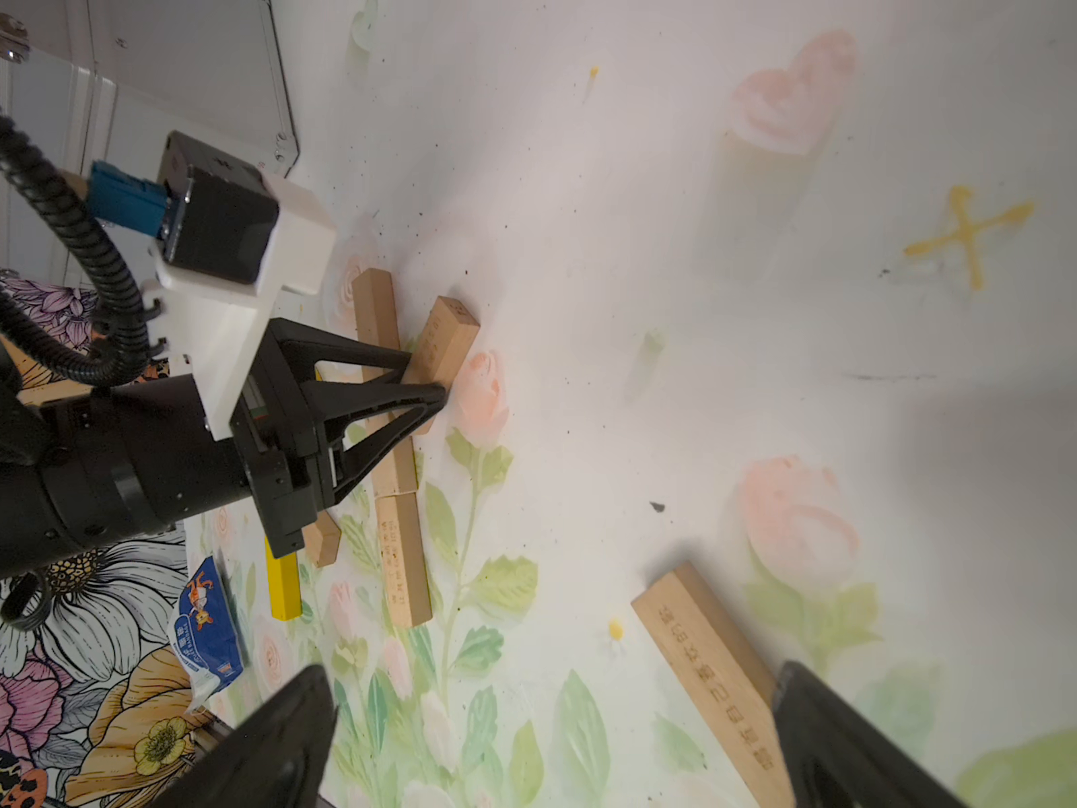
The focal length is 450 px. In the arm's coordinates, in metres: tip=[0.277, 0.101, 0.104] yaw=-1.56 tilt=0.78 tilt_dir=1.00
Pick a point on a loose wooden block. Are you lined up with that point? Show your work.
Loose wooden block: pixel (707, 658)
Where the gripper would land if lowered vertically: (720, 553)
Offset right in the picture ≈ 0.002 m
Offset up in the picture ≈ -0.031 m
Picture right, in the arm's axes = (cos(yaw), sin(yaw)) = (cos(-1.56), sin(-1.56)) = (0.011, -1.000)
Picture up, in the arm's axes = (-sin(yaw), cos(yaw)) = (1.000, 0.011)
Move = offset right · picture right + offset up · picture up = 0.002 · (0.011, -1.000) + (-0.031) · (1.000, 0.011) = (-0.031, -0.002) m
New position = tip + move = (0.277, 0.101) + (-0.031, -0.002) = (0.246, 0.099) m
Length of the move = √((-0.031)² + (-0.002)²) = 0.031 m
Lined up (within 0.02 m)? 0.031 ≥ 0.02, so no
